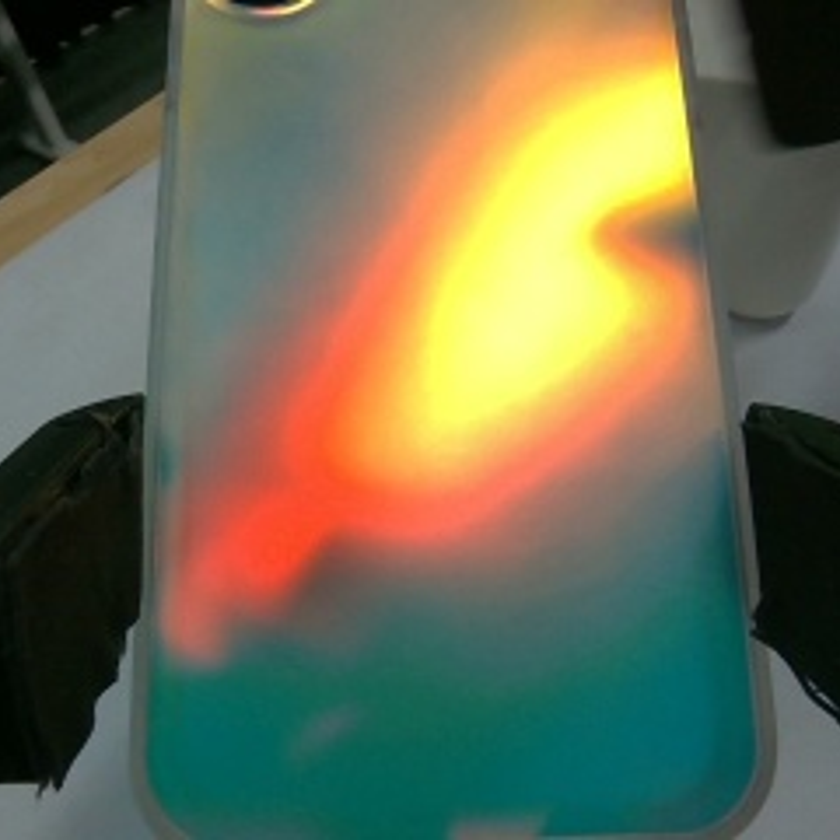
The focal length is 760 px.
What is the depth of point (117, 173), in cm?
46.8
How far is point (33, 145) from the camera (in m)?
1.77
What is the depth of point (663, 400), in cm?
8.2
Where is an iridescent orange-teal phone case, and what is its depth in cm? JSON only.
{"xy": [446, 652], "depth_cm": 7.7}
